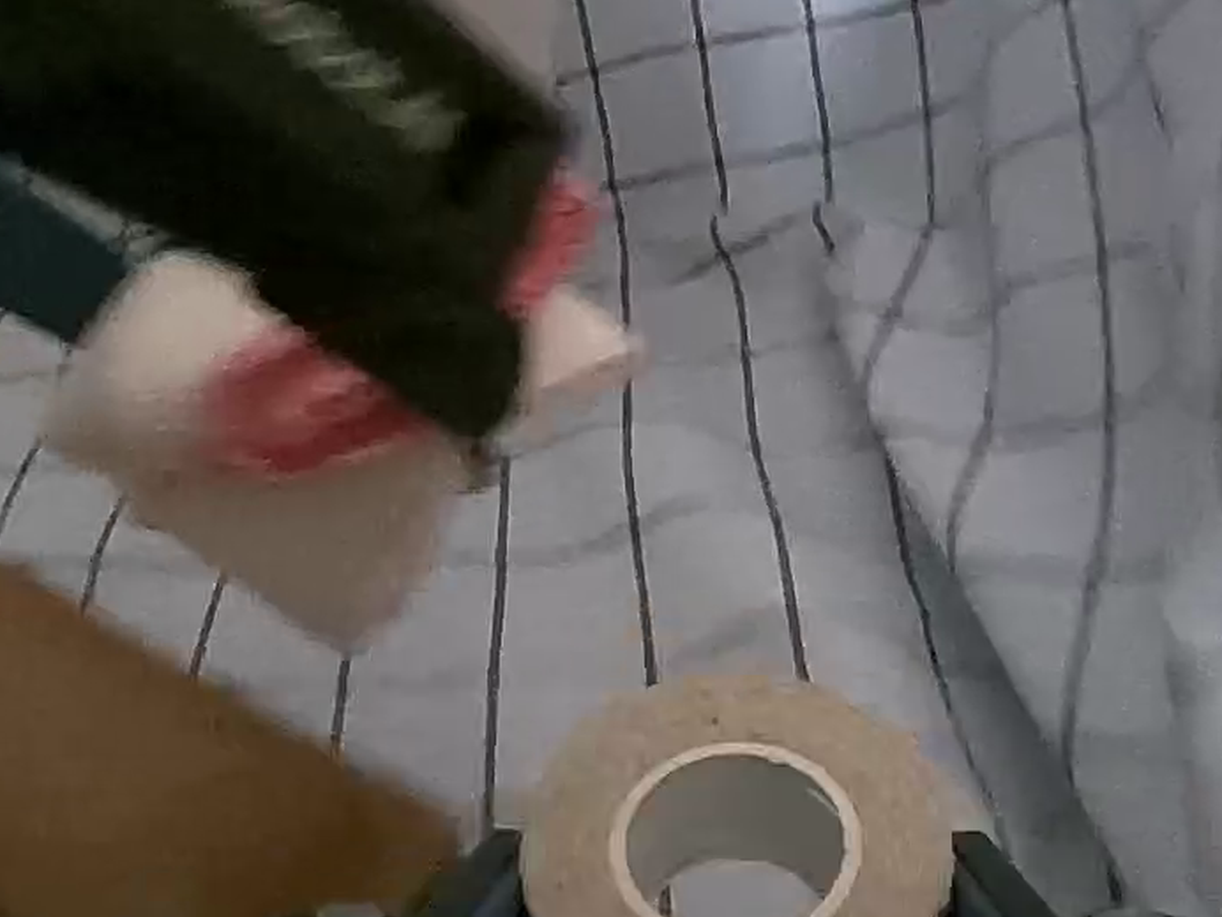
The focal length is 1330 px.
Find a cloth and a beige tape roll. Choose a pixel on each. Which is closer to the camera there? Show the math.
Cloth: pixel (1099, 64), depth ≈ 30.1 cm
Beige tape roll: pixel (726, 765), depth ≈ 12.8 cm
Compare the depths: 12.8 < 30.1
Closer: beige tape roll
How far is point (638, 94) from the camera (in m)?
0.382
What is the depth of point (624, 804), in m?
0.124
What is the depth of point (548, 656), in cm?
28.4
